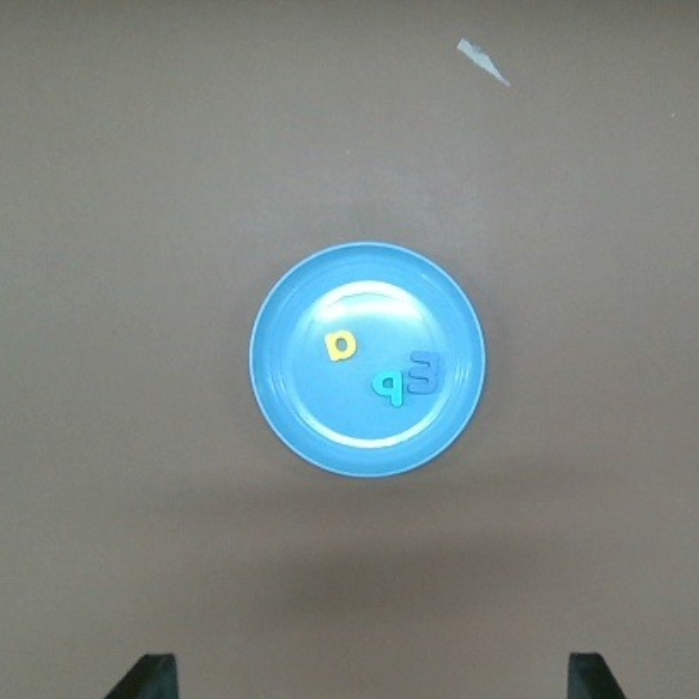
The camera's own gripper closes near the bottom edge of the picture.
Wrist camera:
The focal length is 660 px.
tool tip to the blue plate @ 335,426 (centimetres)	42.4
